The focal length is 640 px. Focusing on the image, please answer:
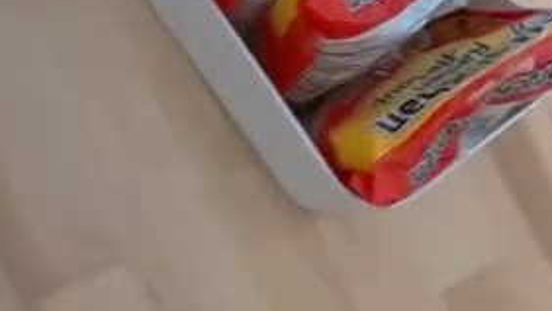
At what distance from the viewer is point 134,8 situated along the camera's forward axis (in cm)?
32.5

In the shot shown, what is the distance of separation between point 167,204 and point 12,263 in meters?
0.073

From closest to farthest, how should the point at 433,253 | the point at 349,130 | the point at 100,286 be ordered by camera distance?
1. the point at 349,130
2. the point at 100,286
3. the point at 433,253

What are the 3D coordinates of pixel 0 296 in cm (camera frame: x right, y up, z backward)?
(-12.0, -6.2, -28.1)

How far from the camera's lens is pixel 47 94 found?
1.004 feet

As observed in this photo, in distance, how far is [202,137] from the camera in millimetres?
318

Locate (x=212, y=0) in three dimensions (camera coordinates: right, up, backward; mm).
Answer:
(-23, 56, -243)

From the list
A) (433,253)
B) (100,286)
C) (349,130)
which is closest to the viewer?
(349,130)

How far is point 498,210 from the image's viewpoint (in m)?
0.347

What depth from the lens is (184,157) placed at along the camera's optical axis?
0.314m

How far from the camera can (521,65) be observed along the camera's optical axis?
0.249 m

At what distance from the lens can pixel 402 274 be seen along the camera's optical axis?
1.070 feet

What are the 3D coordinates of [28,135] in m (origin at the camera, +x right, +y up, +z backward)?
(-0.112, 0.008, -0.300)

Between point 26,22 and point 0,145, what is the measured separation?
0.059 metres

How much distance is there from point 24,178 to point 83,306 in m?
0.063

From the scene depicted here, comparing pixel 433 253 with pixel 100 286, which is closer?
pixel 100 286

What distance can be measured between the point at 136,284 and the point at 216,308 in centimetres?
3.9

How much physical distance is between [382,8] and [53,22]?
16.1 cm

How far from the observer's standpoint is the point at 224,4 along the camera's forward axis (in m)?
0.242

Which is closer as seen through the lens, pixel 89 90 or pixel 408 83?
pixel 408 83

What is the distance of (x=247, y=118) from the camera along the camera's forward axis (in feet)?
0.973

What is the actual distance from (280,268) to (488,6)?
0.154 m

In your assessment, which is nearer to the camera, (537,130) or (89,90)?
(89,90)
